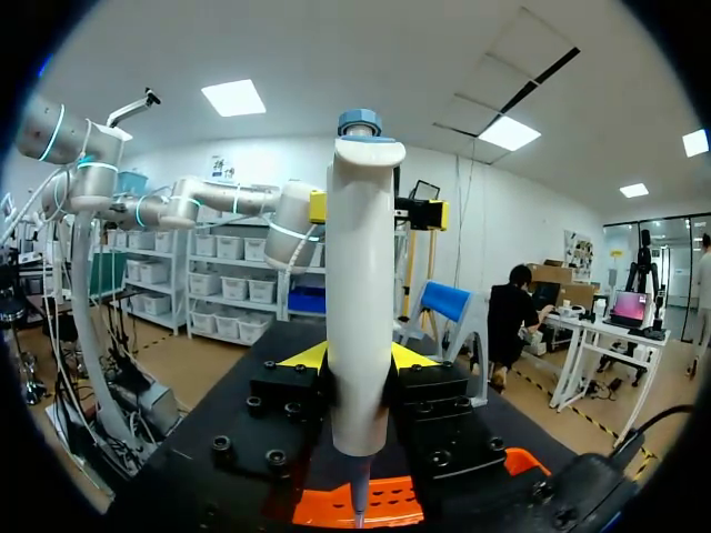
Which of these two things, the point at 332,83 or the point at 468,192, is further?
the point at 468,192

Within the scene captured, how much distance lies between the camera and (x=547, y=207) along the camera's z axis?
118.83 inches

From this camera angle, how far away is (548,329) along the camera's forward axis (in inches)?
92.75

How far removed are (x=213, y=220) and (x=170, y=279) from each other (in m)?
1.290

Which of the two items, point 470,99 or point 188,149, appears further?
point 188,149

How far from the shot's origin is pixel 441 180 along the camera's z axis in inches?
111.53

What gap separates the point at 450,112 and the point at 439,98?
26.6 cm

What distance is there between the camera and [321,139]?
2714 mm

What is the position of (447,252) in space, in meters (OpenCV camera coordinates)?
(1.092, -0.099, 2.823)

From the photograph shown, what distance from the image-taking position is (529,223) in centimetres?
297.4

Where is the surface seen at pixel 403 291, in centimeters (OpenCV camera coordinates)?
(40.7, 29.1, 217.1)

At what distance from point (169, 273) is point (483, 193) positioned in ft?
14.846

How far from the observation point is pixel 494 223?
290.8cm

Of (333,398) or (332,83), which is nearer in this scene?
(333,398)

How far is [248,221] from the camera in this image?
2182 millimetres

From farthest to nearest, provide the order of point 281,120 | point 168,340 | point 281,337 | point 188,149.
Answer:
point 188,149 > point 281,120 > point 168,340 > point 281,337

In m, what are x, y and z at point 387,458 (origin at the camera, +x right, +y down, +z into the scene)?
(0.043, 0.321, 0.278)

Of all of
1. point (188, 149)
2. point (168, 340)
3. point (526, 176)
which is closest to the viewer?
point (168, 340)

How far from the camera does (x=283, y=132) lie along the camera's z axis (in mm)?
2611

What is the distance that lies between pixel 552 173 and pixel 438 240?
7.627 feet

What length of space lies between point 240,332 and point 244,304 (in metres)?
0.294

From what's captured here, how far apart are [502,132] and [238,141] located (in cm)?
335.6

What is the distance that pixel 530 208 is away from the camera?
9.773 ft
